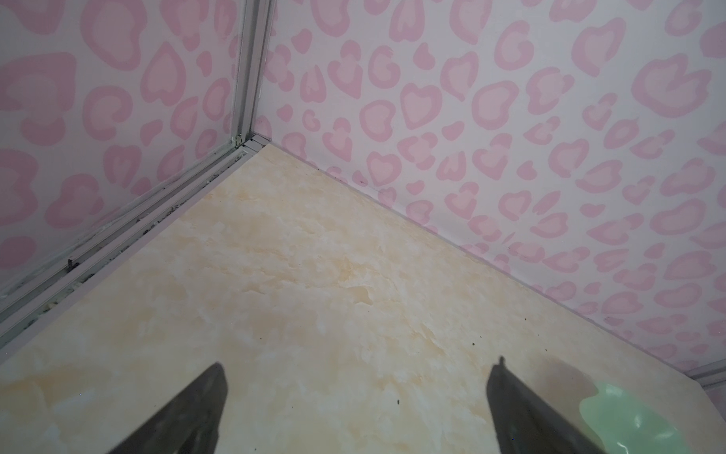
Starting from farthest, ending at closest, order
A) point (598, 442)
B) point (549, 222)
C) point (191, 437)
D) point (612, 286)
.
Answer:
point (612, 286), point (549, 222), point (598, 442), point (191, 437)

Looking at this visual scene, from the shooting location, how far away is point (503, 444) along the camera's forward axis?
86 millimetres

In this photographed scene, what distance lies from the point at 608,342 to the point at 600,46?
1.800 feet

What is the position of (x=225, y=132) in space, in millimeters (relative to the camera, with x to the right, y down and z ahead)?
(-277, -177, 527)

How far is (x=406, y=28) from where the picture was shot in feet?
1.368

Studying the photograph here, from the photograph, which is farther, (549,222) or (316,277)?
(549,222)

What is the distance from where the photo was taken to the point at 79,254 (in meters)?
0.298

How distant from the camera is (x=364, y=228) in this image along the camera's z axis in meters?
0.485

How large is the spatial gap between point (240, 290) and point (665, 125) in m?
0.658

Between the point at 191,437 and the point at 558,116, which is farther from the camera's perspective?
the point at 558,116

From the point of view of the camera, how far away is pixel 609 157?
1.515ft

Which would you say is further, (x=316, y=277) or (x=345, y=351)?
(x=316, y=277)

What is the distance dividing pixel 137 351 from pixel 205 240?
0.134 metres

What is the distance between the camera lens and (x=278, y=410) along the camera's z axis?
0.255m

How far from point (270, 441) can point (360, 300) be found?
18.5 centimetres

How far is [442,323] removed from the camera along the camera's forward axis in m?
0.420

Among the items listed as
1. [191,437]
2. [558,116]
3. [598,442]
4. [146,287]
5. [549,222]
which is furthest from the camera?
[549,222]

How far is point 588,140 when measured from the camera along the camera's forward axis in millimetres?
454

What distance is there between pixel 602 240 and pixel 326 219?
0.549m

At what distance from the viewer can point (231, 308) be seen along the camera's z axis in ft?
0.975

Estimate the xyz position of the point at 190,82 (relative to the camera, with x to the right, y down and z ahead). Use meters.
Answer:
(-0.255, -0.199, 0.383)

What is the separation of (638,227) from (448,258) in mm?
353

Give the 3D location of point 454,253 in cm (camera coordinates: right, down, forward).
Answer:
(18.8, 5.2, 55.8)
